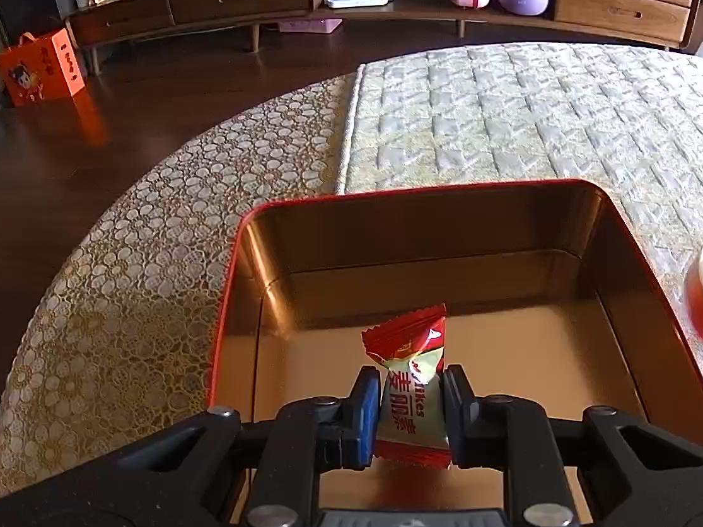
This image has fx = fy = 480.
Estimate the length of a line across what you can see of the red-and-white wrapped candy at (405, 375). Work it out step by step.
True size ≈ 4.8 cm
Opposite edges: (403, 314), (408, 461)
Size in the image = √((408 − 403)² + (461 − 314)²) = 147 px
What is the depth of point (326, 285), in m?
0.25
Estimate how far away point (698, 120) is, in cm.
39.1
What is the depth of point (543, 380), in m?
0.22
